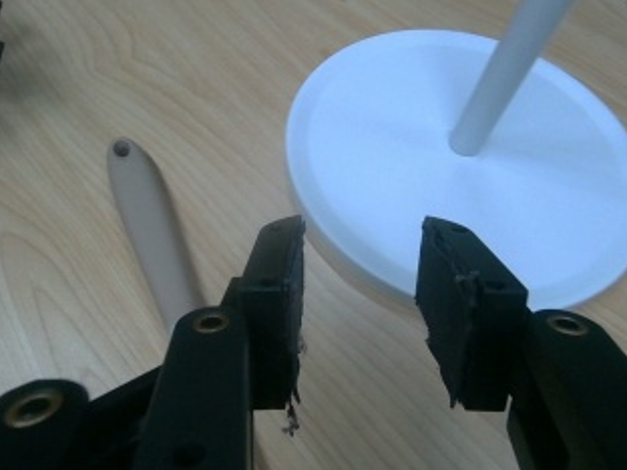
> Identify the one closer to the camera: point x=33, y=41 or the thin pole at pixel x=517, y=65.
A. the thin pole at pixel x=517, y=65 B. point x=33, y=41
A. the thin pole at pixel x=517, y=65
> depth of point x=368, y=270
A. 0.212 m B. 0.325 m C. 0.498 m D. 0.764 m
A. 0.212 m
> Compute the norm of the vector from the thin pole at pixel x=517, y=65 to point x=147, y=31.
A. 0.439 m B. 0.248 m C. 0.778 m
B. 0.248 m
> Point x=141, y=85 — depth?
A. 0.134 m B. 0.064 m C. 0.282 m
C. 0.282 m
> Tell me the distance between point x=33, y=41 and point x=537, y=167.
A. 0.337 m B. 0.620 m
A. 0.337 m
